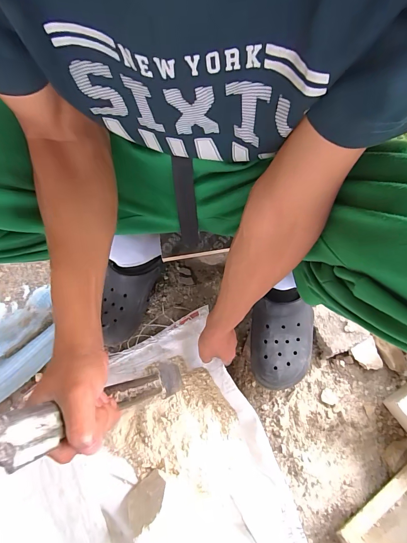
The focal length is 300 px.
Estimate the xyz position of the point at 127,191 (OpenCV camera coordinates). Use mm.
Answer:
(-97, -103, 414)

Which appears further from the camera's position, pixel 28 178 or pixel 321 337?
pixel 321 337

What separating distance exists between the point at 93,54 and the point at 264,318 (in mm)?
417

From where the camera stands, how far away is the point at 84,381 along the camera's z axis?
9.99 inches

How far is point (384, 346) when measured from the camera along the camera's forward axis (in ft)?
1.762

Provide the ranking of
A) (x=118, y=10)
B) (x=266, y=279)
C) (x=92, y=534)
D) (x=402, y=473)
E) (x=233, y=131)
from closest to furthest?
1. (x=118, y=10)
2. (x=233, y=131)
3. (x=266, y=279)
4. (x=402, y=473)
5. (x=92, y=534)

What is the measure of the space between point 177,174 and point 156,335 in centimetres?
36.5

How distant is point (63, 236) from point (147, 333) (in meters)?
0.359

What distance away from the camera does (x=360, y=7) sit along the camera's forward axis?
160 millimetres

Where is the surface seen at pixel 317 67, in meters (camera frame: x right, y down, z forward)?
(0.071, -0.125, 0.191)

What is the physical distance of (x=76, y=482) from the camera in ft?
1.829

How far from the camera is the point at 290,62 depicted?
208 mm

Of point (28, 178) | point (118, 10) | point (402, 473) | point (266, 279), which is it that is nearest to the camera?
point (118, 10)

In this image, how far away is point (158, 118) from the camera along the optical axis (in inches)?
11.08

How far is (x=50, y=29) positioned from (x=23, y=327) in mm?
568

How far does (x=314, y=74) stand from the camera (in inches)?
7.65

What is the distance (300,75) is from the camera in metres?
0.204

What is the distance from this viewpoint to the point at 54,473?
560 mm

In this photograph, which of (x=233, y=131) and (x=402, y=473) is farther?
(x=402, y=473)

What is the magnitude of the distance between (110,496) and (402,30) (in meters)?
0.725

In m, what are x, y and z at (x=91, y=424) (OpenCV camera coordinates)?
(-0.089, 0.124, 0.242)

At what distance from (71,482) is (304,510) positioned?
1.425 feet
